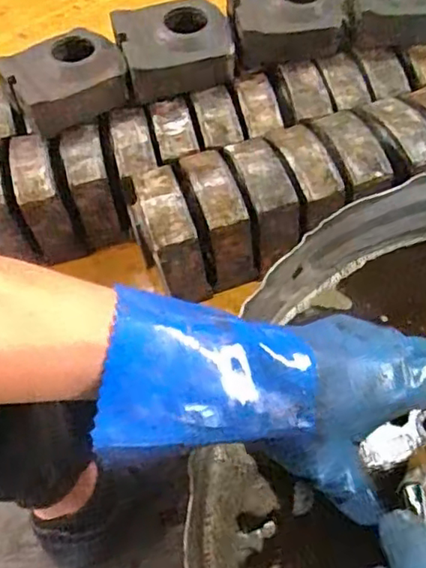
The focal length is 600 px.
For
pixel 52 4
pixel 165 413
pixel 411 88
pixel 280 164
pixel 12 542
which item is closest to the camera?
pixel 165 413

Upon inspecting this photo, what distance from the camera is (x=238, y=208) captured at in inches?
34.48

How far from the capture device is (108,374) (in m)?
0.31

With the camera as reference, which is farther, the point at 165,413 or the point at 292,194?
the point at 292,194

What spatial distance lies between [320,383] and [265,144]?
26.00 inches

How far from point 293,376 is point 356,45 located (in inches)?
34.43

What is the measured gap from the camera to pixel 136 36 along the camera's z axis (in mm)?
1003

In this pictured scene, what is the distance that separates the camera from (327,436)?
0.34m

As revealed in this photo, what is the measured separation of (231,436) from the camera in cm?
32.5

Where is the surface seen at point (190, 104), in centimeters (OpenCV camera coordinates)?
(-3.7, -30.2, 100.8)

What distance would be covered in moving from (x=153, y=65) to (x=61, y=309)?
0.77 metres

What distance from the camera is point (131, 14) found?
3.372 ft

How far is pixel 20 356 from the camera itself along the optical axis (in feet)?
1.00

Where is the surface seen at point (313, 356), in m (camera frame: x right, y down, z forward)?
(0.059, 0.042, 0.349)

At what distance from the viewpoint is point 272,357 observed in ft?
1.11

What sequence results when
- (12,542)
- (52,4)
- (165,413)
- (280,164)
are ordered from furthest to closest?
(52,4) > (280,164) > (12,542) > (165,413)

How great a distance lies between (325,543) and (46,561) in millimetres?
458

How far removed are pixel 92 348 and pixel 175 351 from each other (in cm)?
4.2

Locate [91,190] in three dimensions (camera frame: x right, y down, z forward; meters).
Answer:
(-0.195, -0.150, 0.968)

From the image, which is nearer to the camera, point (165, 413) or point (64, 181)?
point (165, 413)

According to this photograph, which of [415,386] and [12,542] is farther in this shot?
[12,542]

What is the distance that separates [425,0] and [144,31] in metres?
0.48

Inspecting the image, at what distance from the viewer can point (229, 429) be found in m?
0.32
